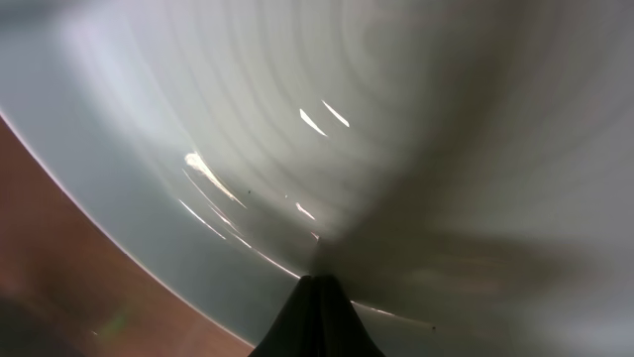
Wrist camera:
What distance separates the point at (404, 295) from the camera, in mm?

102 millimetres

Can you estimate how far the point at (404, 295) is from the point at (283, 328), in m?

0.053 metres

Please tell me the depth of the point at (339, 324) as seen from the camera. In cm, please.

6.5 centimetres

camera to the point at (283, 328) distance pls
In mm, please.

63 millimetres

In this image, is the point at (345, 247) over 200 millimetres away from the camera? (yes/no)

no

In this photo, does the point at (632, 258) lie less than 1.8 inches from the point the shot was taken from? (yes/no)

no

